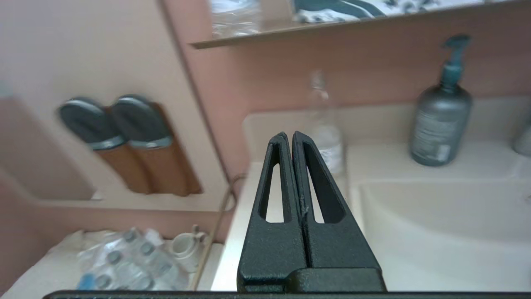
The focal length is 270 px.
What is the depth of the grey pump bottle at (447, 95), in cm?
44.0
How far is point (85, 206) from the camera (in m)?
0.907
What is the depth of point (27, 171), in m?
0.822
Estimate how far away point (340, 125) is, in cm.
56.2
